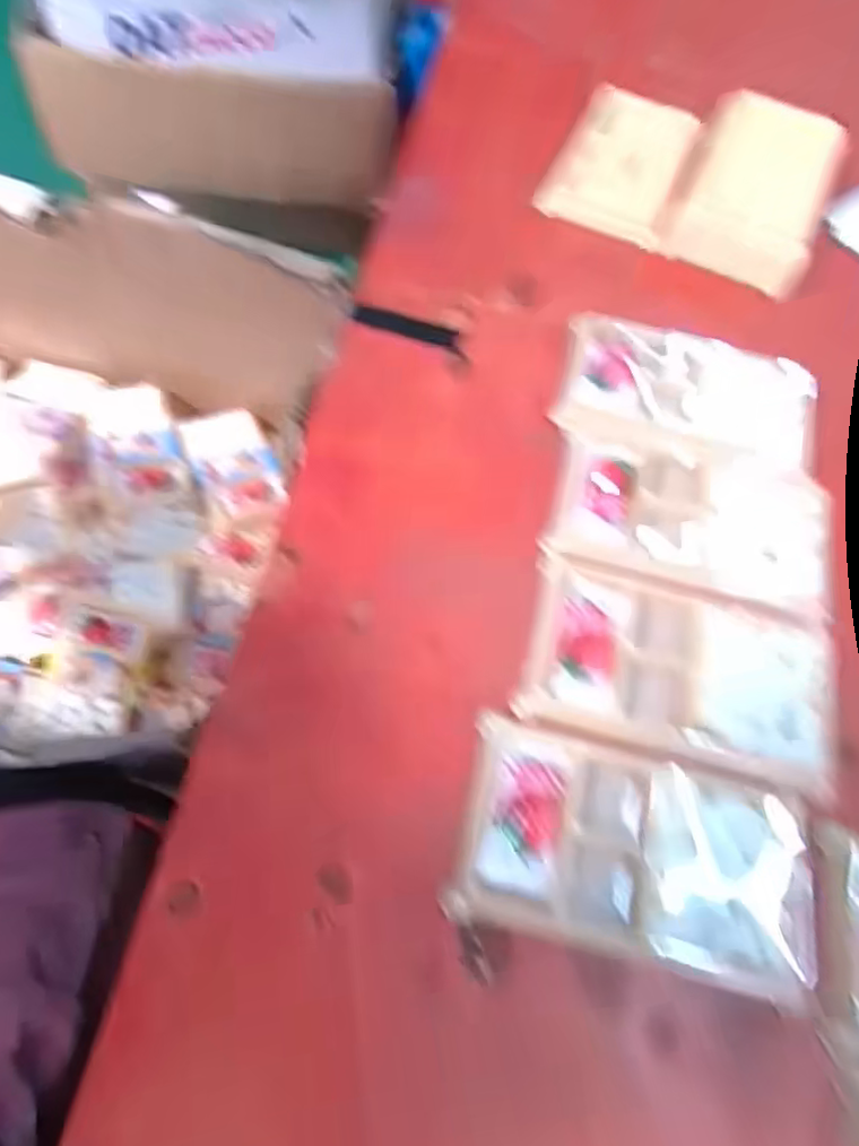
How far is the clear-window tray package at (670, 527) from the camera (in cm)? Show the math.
Opposite edges: (557, 493), (828, 557)
Actual span: about 13.9 cm
Apparent span = sqrt((828 - 557)^2 + (557 - 493)^2) = 278 px
Focal length: about 680 px
Distance = focal length * actual span / apparent span = 680 * 13.9 / 278 = 34.0 cm
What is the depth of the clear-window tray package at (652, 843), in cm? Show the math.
Opposite edges: (464, 819), (814, 912)
Actual span: about 14.2 cm
Apparent span = sqrt((814 - 464)^2 + (912 - 819)^2) = 362 px
Distance = focal length * actual span / apparent span = 680 * 14.2 / 362 = 26.7 cm
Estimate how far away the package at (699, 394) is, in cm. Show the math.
Opposite edges: (566, 368), (816, 415)
Actual span: about 13.7 cm
Apparent span = sqrt((816 - 566)^2 + (415 - 368)^2) = 254 px
Distance = focal length * actual span / apparent span = 680 * 13.7 / 254 = 36.7 cm
